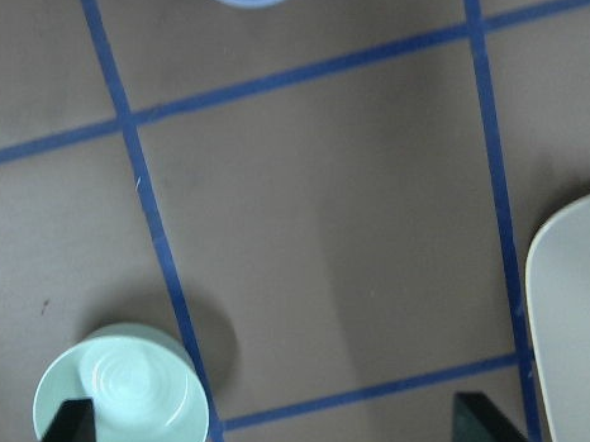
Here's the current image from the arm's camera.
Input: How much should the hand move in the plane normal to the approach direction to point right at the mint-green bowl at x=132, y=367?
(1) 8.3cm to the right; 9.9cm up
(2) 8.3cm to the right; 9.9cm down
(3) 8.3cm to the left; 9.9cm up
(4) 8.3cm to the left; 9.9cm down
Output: 4
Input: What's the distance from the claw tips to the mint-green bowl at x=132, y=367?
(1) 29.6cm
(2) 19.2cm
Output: 1
